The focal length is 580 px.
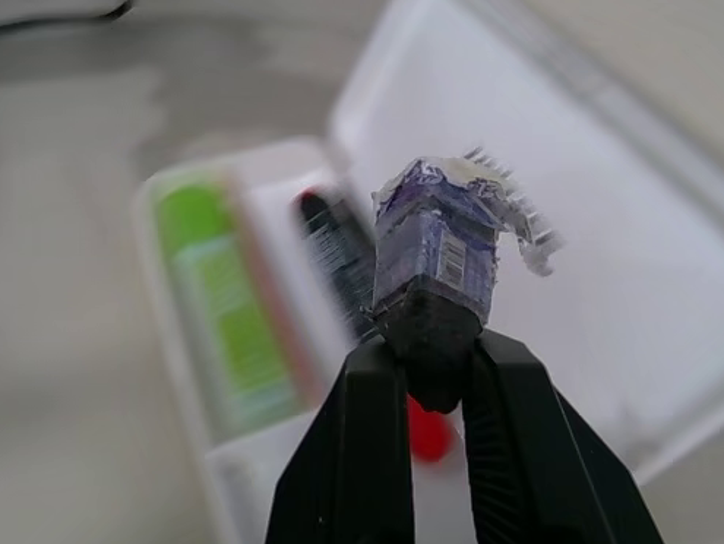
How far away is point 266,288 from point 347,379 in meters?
0.097

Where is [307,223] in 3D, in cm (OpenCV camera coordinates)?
(-1.6, -1.4, 17.4)

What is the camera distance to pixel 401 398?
0.222ft

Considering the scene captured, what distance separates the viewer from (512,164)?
14.2 cm

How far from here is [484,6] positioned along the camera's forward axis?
0.504ft

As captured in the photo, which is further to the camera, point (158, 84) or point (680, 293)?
point (158, 84)

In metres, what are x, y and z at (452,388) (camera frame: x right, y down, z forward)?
(0.014, 0.018, 0.086)

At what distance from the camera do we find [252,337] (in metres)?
0.152

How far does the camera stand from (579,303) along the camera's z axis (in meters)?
0.123

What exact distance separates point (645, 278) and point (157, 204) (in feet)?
0.457

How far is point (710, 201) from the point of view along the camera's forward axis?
106 mm

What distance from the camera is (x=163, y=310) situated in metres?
0.165

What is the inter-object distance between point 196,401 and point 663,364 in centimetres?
10.4

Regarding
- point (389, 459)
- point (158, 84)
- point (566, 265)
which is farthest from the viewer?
point (158, 84)

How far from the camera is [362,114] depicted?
0.188 metres

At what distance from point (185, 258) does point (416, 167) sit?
8.8cm

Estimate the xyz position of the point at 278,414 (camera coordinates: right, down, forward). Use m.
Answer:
(-0.020, 0.035, 0.139)

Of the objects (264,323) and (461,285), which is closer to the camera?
(461,285)

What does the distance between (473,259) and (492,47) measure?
0.082 metres

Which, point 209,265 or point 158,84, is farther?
point 158,84

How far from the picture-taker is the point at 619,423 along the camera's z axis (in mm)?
113

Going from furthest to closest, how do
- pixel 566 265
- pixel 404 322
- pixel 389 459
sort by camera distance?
pixel 566 265 > pixel 404 322 > pixel 389 459

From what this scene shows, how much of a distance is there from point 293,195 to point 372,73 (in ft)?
0.152
